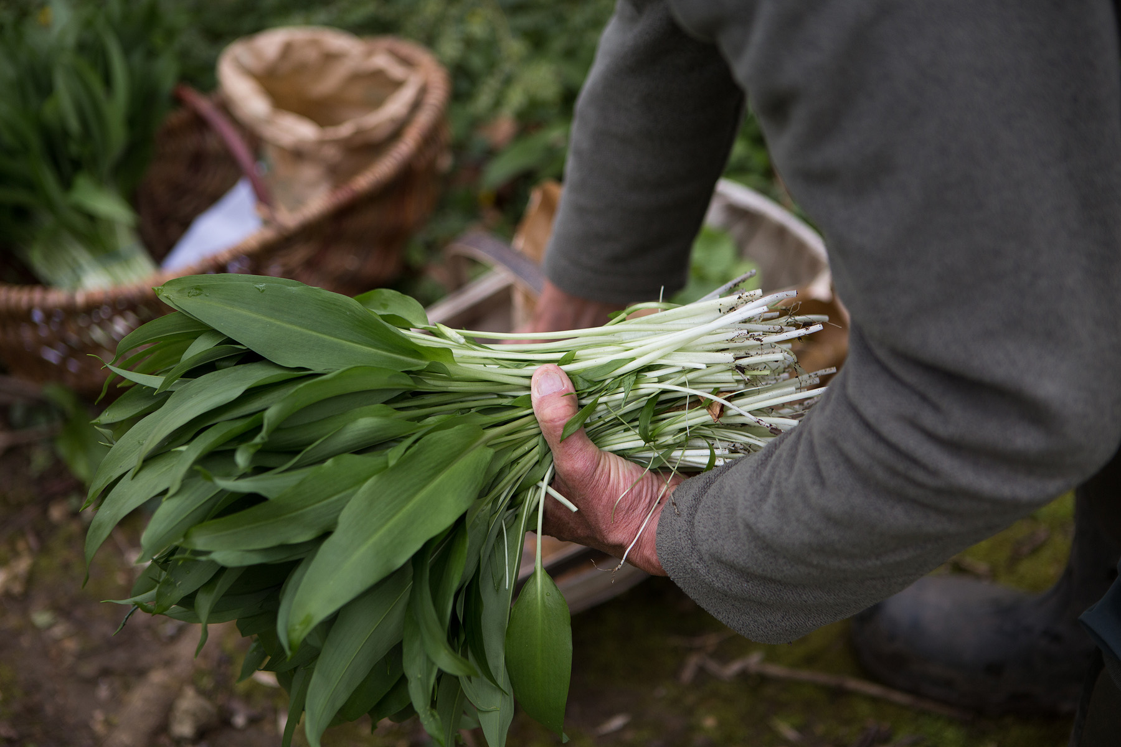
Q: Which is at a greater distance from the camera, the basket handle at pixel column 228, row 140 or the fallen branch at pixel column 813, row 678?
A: the basket handle
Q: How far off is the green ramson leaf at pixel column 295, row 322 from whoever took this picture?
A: 523mm
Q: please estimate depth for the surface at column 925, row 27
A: 362mm
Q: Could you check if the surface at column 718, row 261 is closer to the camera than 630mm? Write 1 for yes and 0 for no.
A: 0
